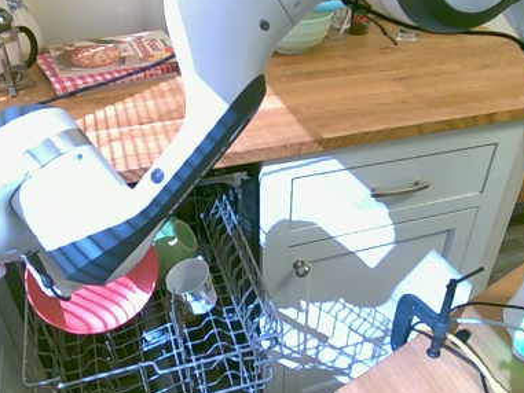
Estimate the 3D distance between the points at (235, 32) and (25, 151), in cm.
20.8
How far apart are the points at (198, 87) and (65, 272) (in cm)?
20.2
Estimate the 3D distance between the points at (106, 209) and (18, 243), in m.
0.14
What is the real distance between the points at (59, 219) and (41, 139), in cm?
7.2
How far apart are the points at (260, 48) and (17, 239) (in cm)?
30.5
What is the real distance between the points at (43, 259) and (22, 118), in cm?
19.3
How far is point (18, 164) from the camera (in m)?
0.47
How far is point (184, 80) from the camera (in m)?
0.44
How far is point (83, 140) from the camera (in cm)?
50.2
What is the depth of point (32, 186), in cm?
47.1
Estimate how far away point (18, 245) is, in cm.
55.1
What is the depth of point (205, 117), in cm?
44.6
